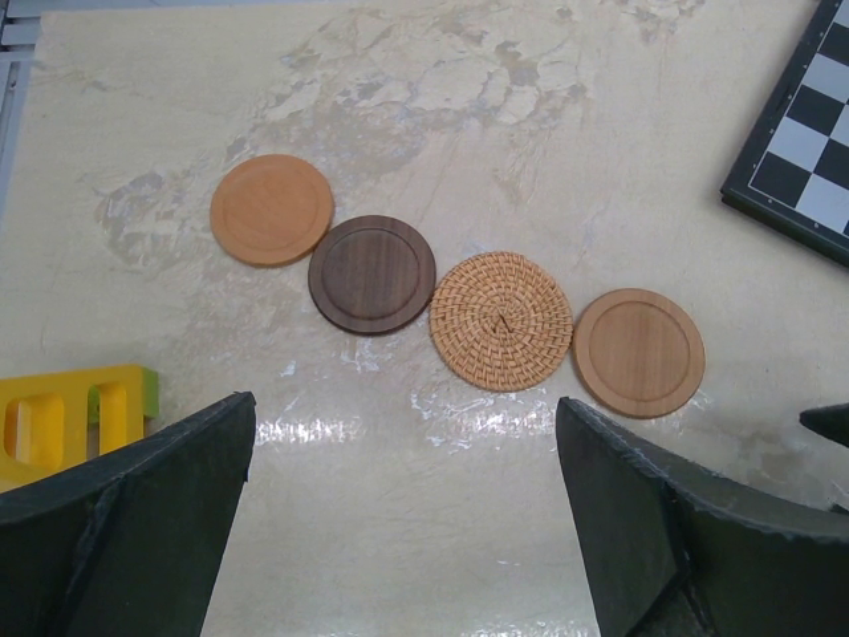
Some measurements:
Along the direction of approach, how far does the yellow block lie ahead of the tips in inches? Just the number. 2.1
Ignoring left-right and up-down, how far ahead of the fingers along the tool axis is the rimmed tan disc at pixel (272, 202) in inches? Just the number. 9.4
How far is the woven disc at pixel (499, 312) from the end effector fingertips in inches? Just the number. 8.6
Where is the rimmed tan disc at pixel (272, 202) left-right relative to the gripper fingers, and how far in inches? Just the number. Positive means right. -4.2
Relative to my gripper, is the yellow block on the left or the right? left
